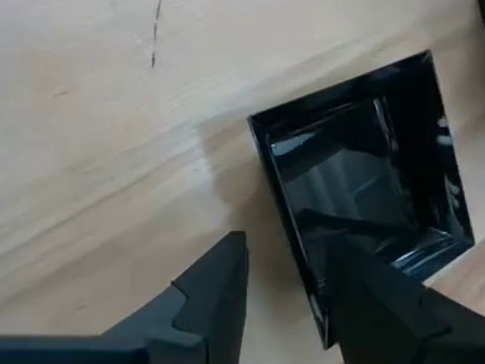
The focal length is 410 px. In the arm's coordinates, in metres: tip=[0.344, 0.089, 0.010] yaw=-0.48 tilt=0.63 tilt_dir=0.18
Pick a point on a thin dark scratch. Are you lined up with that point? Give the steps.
Thin dark scratch: pixel (157, 18)
Where the gripper would land if lowered straight down: (292, 255)
Error right in the image ≈ -0.036 m
Error up in the image ≈ 0.056 m
Image right, in the arm's axes = (cos(yaw), sin(yaw)) = (cos(-0.48), sin(-0.48)) = (0.887, -0.462)
Image up, in the arm's axes = (-sin(yaw), cos(yaw)) = (0.462, 0.887)
Move = error right × image right + error up × image up = -0.036 × (0.887, -0.462) + 0.056 × (0.462, 0.887) = (-0.006, 0.066) m
New position = tip + move = (0.344, 0.089) + (-0.006, 0.066) = (0.338, 0.155) m
Length of the move = √((-0.006)² + 0.066²) = 0.066 m
Lined up (within 0.02 m)? 0.066 ≥ 0.02, so no
